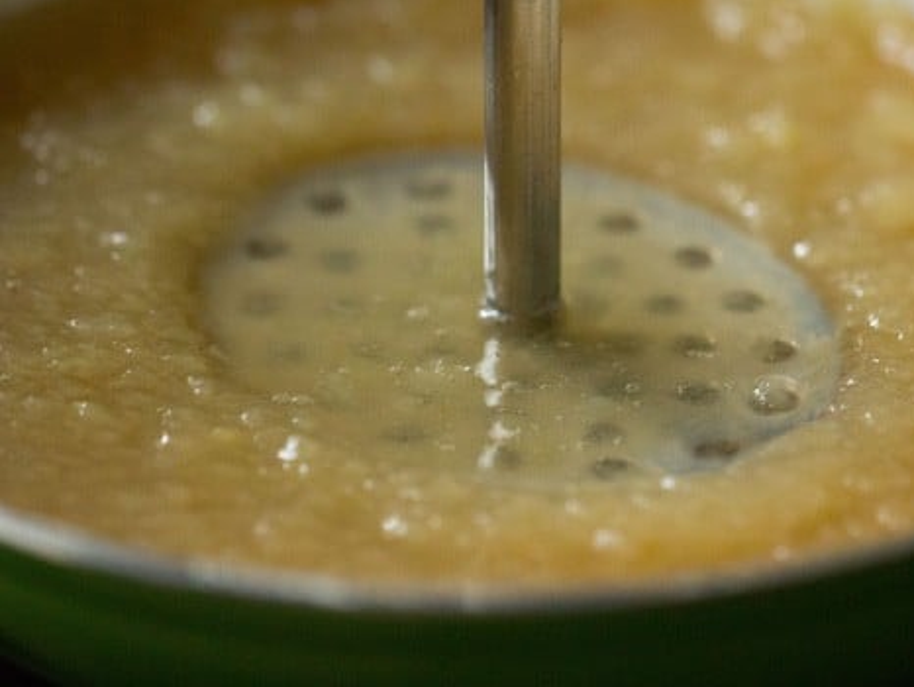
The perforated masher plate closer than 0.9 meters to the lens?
yep
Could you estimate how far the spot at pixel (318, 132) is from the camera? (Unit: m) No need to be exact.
0.43 meters
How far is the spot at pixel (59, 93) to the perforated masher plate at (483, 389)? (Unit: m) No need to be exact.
0.11 meters
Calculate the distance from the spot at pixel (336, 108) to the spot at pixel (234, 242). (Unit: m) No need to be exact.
0.04 meters
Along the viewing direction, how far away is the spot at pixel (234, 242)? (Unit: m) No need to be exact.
0.40 meters
